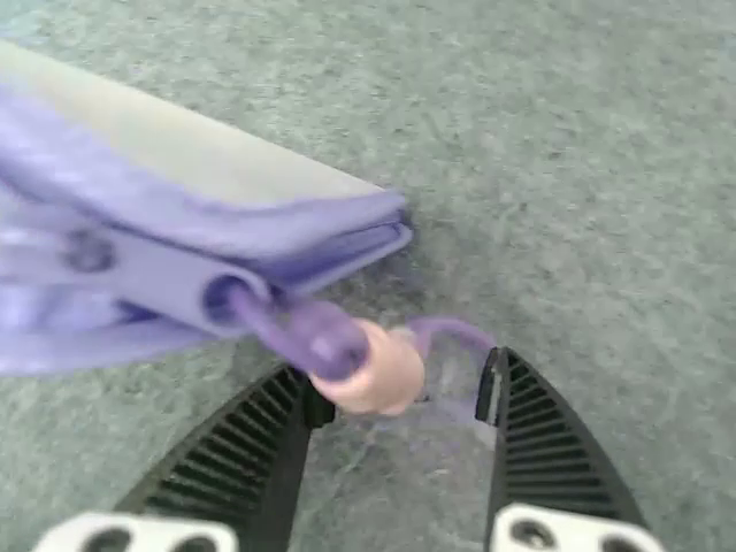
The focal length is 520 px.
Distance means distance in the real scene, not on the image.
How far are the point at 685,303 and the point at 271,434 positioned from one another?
0.204 metres

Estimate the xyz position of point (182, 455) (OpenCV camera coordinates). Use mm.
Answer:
(-33, 30, 88)

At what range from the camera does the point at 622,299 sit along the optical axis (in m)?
0.233

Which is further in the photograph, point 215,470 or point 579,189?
point 579,189

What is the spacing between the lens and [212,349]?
0.795ft

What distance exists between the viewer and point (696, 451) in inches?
8.07

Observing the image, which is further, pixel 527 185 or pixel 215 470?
pixel 527 185

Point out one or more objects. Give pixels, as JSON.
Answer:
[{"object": "short purple cord", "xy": [274, 326]}, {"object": "zip slider", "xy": [155, 282]}, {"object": "pouch", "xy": [174, 151]}]

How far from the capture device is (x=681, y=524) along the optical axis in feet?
0.640

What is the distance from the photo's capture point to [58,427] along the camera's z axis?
23.4 cm

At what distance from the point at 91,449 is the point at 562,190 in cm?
25.0

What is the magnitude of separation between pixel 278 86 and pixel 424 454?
0.220m

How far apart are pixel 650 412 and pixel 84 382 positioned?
24.9 cm

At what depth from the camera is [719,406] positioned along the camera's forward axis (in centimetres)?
21.1

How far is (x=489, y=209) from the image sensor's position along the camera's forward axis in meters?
0.258

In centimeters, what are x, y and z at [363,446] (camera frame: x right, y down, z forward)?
(-0.6, 7.1, 21.8)

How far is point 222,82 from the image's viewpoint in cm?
31.0
